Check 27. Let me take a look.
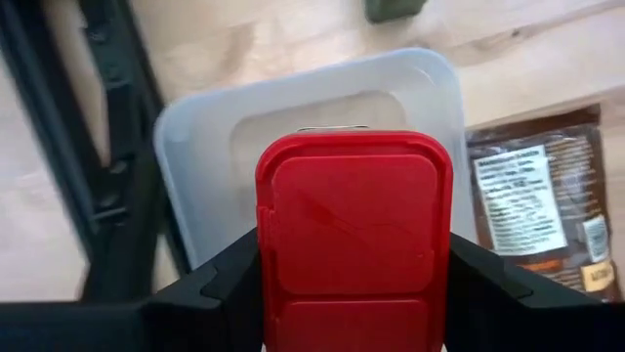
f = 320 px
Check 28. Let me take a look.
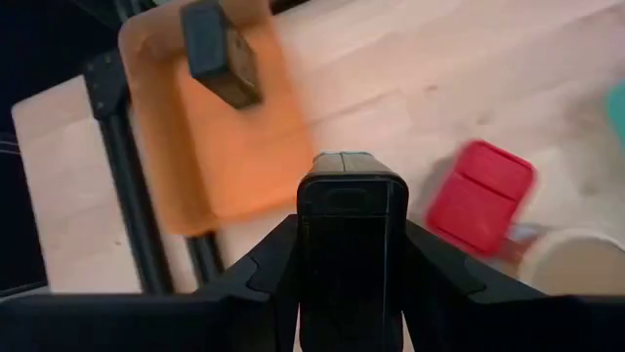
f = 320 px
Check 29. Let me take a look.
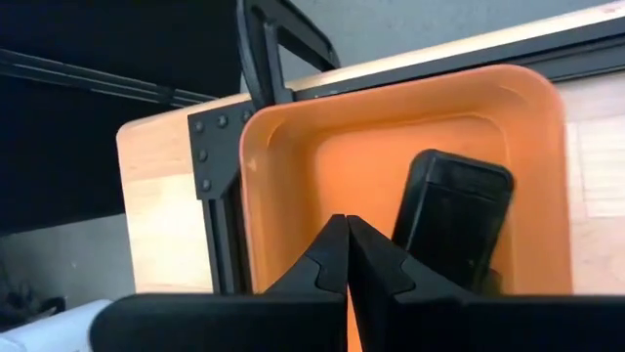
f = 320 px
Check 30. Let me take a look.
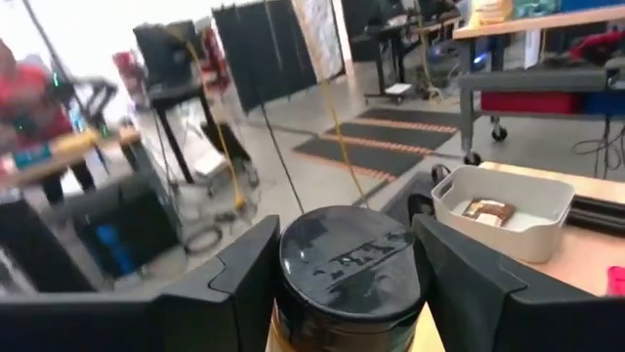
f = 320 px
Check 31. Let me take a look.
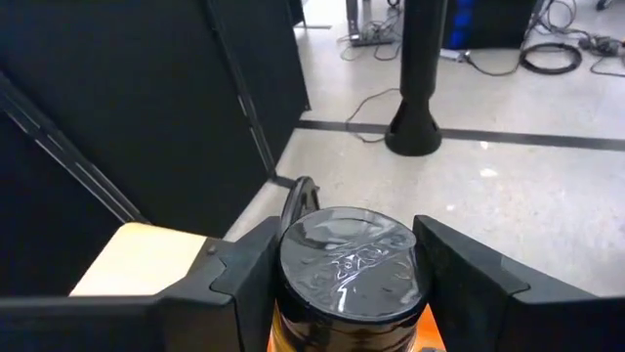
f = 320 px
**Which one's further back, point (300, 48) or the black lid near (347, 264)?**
point (300, 48)

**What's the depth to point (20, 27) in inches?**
21.4 inches

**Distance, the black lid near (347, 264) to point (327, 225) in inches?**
0.6 inches

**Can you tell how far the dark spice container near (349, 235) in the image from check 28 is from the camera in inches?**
3.4 inches

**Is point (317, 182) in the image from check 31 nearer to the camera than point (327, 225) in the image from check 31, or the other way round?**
point (327, 225) in the image from check 31

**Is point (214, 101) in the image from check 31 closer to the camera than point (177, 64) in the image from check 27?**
no

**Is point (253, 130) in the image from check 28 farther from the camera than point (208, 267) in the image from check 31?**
yes

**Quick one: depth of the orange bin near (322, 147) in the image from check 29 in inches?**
7.7 inches

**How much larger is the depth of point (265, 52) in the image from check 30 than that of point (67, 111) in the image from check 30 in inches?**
102.6 inches

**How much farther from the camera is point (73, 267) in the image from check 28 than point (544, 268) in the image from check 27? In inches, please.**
5.1 inches

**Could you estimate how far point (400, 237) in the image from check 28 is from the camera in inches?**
3.5 inches

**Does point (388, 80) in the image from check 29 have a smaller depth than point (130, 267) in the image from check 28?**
yes

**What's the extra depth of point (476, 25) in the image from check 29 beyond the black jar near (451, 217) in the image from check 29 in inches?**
25.0 inches

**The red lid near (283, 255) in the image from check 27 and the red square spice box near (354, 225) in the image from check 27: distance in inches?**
0.7 inches

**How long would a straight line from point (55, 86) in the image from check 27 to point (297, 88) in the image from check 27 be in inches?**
6.1 inches

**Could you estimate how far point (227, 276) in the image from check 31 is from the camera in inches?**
2.6 inches

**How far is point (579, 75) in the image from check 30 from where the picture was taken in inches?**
67.3 inches

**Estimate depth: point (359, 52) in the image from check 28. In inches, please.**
11.3 inches

